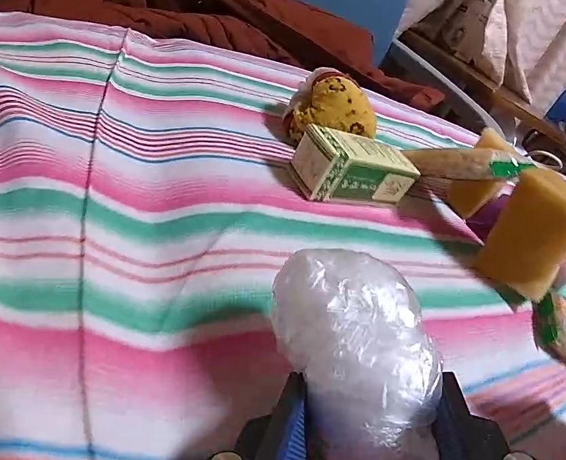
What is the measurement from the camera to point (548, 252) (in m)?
0.209

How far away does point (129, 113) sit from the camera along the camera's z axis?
0.225m

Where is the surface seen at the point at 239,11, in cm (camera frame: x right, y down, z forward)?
(-6.8, -28.2, 48.4)

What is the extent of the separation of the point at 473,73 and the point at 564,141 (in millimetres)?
448

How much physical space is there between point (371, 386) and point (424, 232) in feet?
0.563

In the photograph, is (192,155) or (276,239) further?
(192,155)

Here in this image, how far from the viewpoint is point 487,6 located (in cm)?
104.1

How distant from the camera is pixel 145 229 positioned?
167 millimetres

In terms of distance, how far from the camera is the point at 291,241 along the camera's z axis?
188 mm

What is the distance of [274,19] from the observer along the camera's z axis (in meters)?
0.489

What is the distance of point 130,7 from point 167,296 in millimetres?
473

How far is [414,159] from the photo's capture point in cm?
27.3

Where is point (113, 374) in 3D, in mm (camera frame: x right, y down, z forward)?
(-53, 41, 112)

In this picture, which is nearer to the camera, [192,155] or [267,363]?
[267,363]

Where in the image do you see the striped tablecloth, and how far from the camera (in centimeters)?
[42,275], 12.5 centimeters

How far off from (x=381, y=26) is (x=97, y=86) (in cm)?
92.0

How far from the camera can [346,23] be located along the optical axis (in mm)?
560

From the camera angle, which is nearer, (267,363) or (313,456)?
(313,456)
